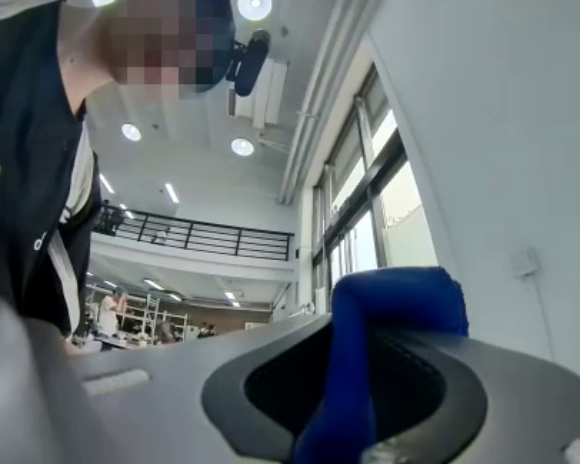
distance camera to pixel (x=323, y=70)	9 feet
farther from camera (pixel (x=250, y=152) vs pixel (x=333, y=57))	pixel (x=250, y=152)
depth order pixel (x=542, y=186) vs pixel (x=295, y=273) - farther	pixel (x=295, y=273)
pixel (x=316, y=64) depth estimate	9 feet
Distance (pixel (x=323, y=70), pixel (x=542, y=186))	11 feet
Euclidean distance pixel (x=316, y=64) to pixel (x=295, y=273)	14 feet
